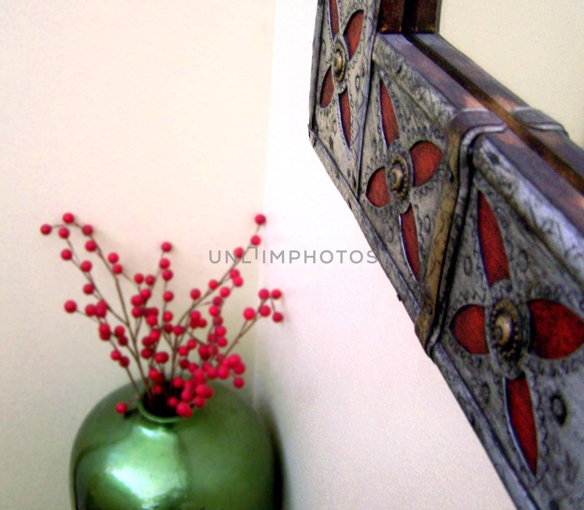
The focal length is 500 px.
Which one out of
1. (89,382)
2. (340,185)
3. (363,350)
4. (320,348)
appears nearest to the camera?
(340,185)

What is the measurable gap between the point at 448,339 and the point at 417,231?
6cm

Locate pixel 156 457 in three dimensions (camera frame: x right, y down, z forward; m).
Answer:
(-0.19, 0.28, 0.69)

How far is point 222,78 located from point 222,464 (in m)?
0.59

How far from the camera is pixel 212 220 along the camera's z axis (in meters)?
0.90

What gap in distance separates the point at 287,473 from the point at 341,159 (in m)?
0.65

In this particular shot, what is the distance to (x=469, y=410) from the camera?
0.74ft

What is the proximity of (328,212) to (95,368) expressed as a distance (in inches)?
22.1

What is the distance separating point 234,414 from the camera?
778mm

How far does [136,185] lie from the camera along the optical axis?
826mm

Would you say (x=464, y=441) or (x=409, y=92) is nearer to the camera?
(x=409, y=92)

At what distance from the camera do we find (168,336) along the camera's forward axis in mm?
899

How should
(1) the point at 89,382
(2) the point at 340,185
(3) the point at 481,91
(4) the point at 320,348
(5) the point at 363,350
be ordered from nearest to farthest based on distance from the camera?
(3) the point at 481,91 → (2) the point at 340,185 → (5) the point at 363,350 → (4) the point at 320,348 → (1) the point at 89,382

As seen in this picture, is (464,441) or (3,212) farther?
(3,212)

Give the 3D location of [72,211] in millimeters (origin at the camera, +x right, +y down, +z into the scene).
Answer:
(-350, -70, 798)

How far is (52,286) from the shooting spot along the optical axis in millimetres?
828

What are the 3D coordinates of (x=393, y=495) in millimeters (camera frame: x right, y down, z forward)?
(104, 246, 511)

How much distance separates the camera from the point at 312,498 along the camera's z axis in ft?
2.39

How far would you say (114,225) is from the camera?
833 mm

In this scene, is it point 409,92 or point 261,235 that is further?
point 261,235

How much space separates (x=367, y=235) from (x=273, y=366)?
62 cm

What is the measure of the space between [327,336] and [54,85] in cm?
54

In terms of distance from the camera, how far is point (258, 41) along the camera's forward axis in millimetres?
811
